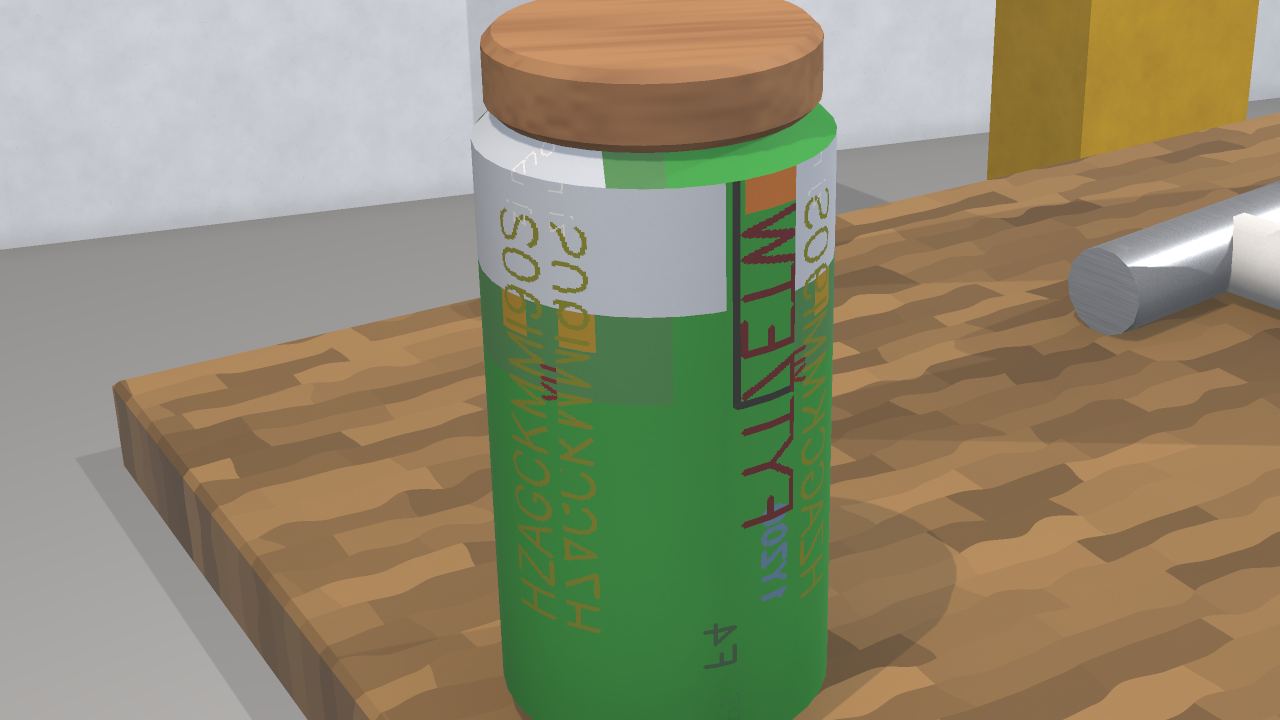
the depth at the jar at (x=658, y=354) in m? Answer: 0.355 m
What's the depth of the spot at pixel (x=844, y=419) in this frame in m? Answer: 0.539 m
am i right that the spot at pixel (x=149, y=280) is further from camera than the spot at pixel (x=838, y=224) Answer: yes
